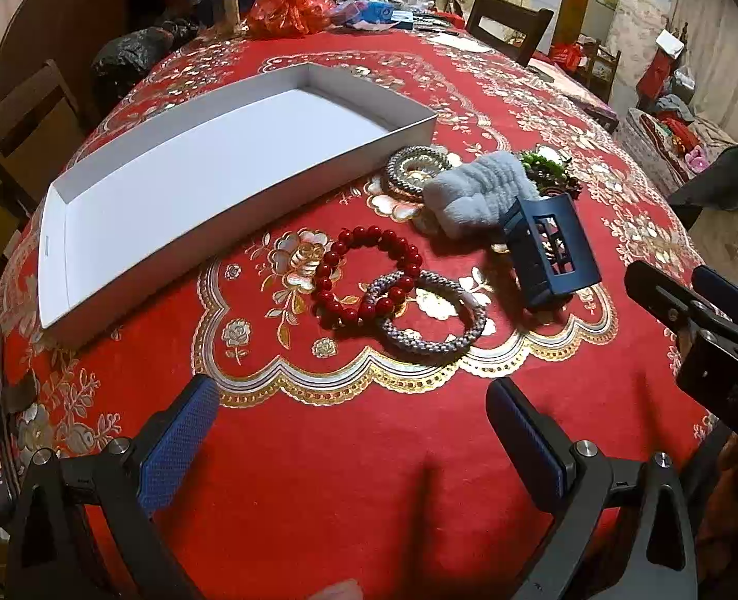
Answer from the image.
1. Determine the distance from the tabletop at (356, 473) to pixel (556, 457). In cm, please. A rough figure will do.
9 centimeters
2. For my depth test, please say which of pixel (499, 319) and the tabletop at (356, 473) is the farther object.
pixel (499, 319)
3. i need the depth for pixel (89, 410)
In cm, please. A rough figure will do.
13 centimeters
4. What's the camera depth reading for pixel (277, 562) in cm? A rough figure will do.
10 centimeters
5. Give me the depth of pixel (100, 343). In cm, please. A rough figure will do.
15 centimeters
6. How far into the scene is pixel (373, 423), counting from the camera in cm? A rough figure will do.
14 centimeters
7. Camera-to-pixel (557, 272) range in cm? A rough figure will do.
20 centimeters
